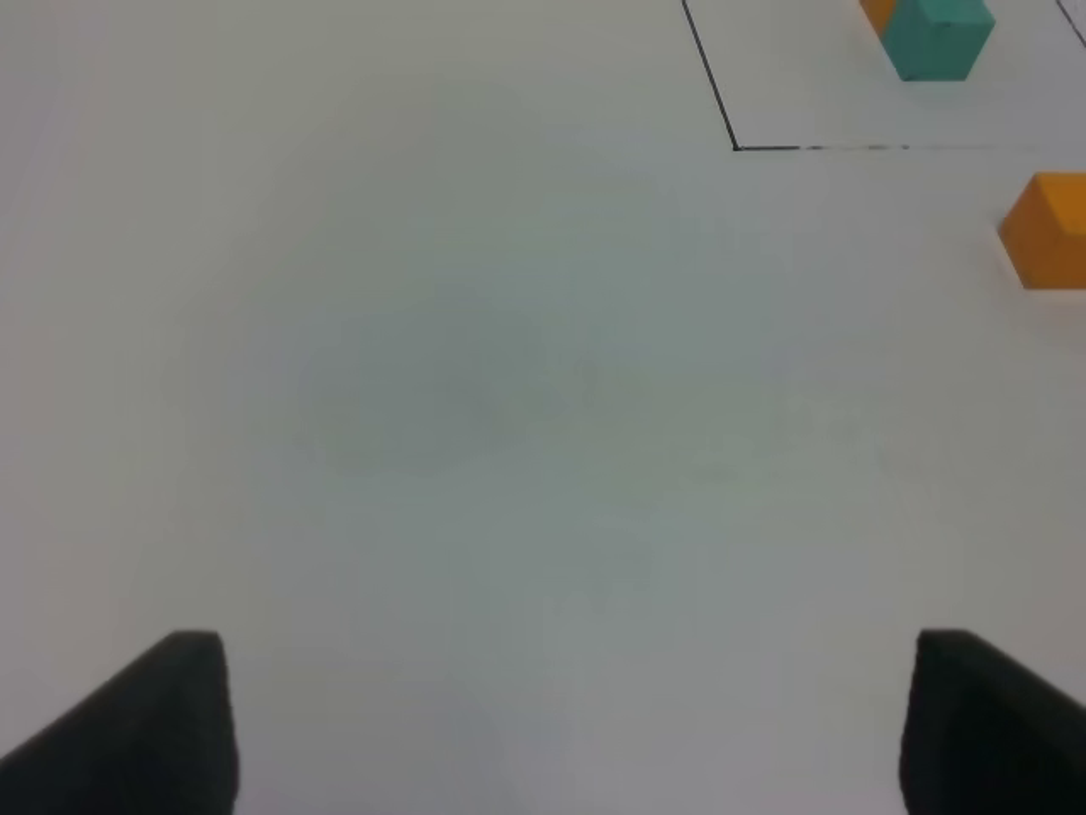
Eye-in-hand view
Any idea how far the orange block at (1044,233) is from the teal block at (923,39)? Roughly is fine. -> 139 mm.
